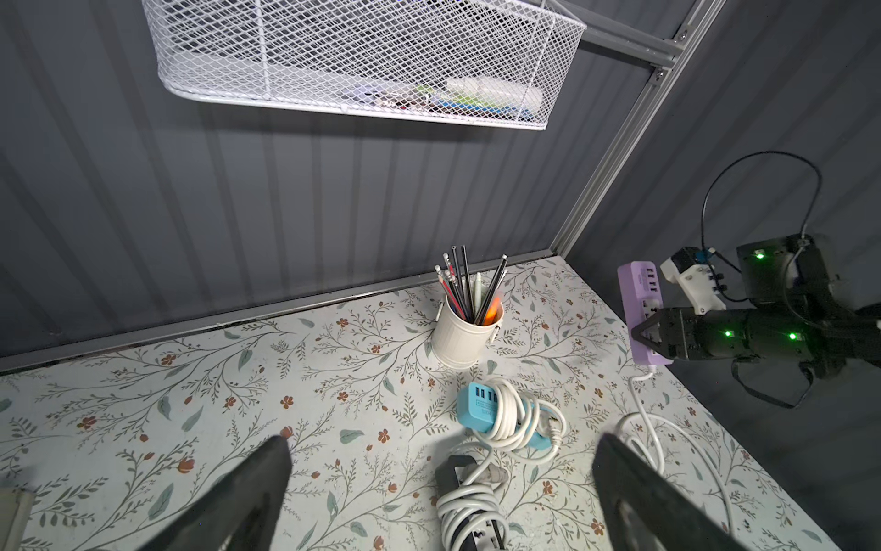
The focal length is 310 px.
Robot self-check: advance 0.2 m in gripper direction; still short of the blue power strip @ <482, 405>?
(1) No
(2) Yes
2
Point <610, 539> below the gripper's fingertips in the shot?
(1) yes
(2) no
1
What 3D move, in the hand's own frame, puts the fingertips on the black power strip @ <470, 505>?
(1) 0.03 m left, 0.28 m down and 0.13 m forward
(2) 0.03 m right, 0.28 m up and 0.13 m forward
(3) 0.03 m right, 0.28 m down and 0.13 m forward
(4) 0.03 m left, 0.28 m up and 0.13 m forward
3
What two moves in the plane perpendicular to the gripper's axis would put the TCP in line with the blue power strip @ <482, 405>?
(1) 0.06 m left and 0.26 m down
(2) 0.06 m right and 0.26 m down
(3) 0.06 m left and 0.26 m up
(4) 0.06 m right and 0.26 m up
2
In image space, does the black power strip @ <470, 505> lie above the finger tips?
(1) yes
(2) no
2
